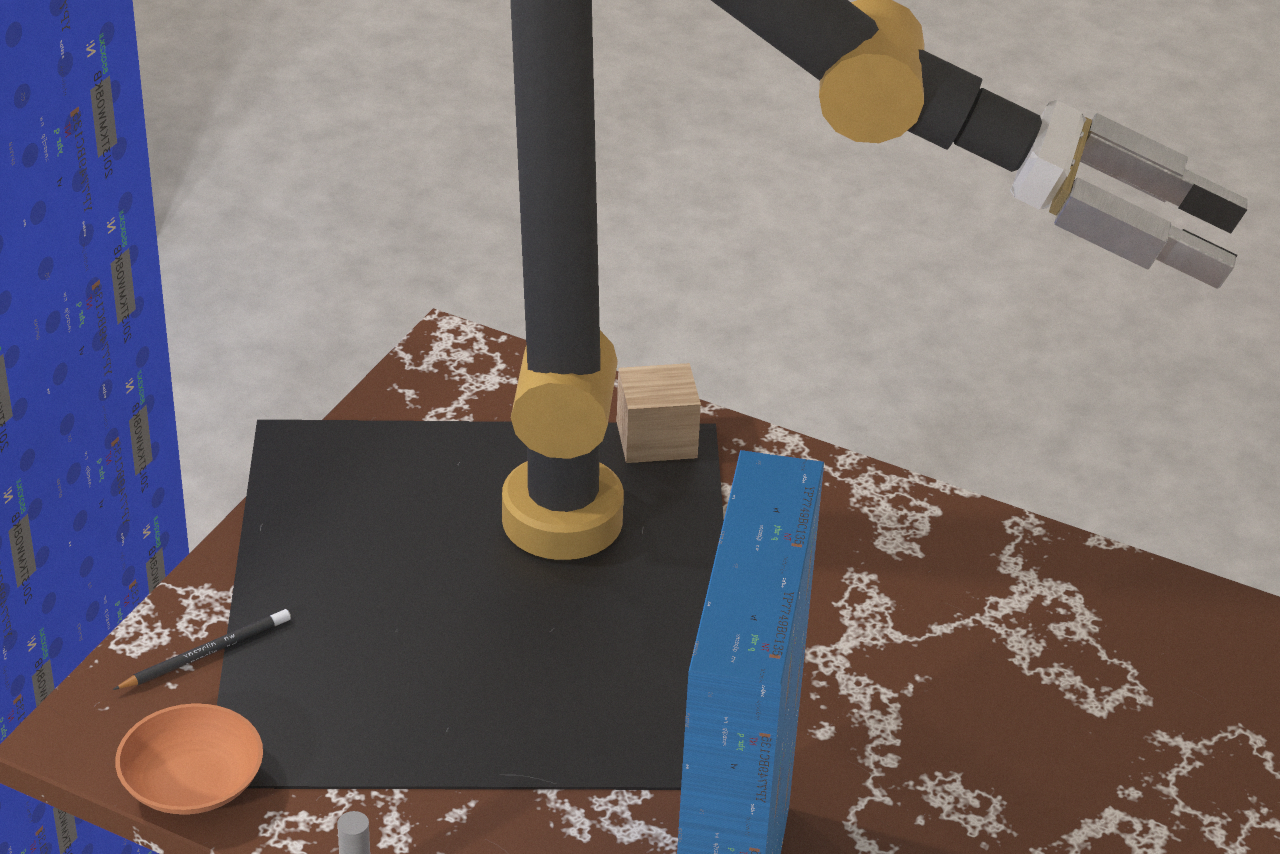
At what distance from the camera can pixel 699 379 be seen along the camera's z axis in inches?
141.34

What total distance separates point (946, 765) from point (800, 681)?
0.615 feet

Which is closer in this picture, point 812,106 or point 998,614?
point 998,614

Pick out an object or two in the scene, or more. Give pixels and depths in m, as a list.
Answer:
- pen [206, 649]: 1.845 m
- block [658, 412]: 2.007 m

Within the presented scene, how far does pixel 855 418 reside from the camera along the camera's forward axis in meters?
3.534

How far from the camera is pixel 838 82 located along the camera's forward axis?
5.655 ft

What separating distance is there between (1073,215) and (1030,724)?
14.50 inches

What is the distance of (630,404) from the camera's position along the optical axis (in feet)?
6.580

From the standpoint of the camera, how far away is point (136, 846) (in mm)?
2657

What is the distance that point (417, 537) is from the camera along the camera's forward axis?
195.8 centimetres

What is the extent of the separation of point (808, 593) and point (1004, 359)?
2101mm

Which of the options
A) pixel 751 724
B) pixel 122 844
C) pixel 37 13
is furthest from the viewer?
pixel 122 844

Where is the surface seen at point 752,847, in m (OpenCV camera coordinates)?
(0.066, 0.245, 1.499)

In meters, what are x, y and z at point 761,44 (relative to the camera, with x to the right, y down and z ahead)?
(0.203, -0.640, 4.306)

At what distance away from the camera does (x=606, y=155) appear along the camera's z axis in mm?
4026

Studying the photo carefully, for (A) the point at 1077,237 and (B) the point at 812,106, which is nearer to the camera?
(A) the point at 1077,237

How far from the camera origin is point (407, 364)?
2.129 metres

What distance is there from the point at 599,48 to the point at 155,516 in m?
1.979
